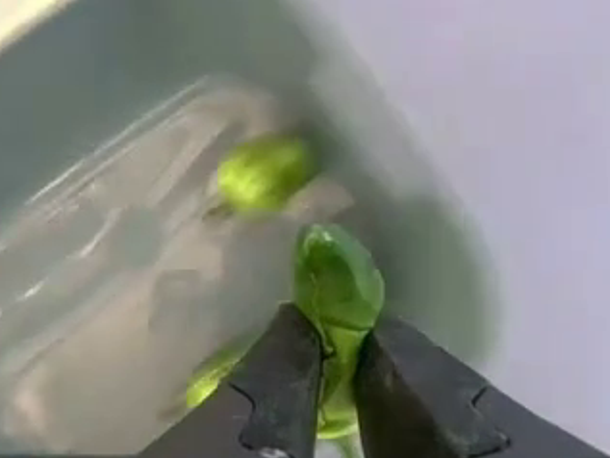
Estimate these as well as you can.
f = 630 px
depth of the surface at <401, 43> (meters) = 0.237
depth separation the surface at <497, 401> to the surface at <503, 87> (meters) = 0.165
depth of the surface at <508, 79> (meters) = 0.236
